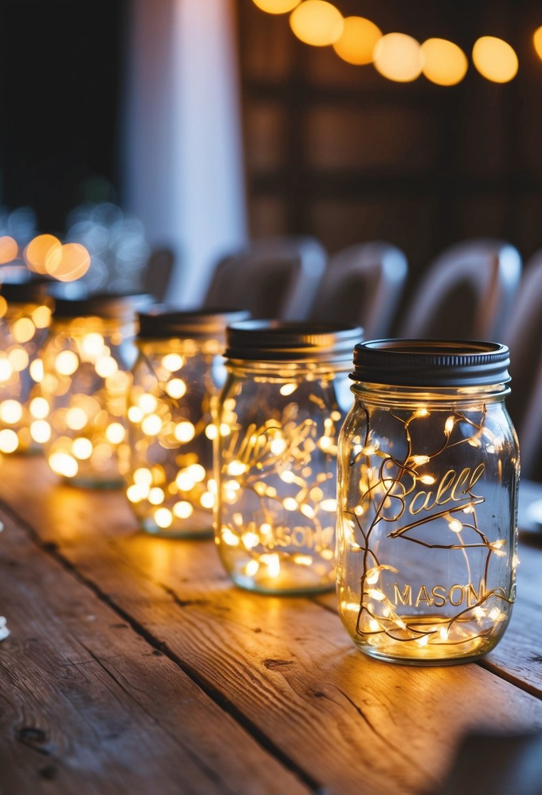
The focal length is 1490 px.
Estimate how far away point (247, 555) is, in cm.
77.3
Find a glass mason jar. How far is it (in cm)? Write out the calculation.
Position in the image: (427, 501)
Edges: (423, 661), (430, 342)
Apparent size = √((430 − 423)² + (661 − 342)²) = 319 px
Actual size ≈ 14.4 cm
Depth = focal length × actual size / apparent size = 1490 × 14.4 / 319 = 67.3 cm
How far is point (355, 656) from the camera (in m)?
0.675
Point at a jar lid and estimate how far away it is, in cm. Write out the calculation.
Position in the image: (431, 363)
Edges: (354, 361), (508, 363)
Apparent size = √((508 − 354)² + (363 − 361)²) = 154 px
Actual size ≈ 6.7 cm
Depth = focal length × actual size / apparent size = 1490 × 6.7 / 154 = 64.8 cm
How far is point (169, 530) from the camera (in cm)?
87.8
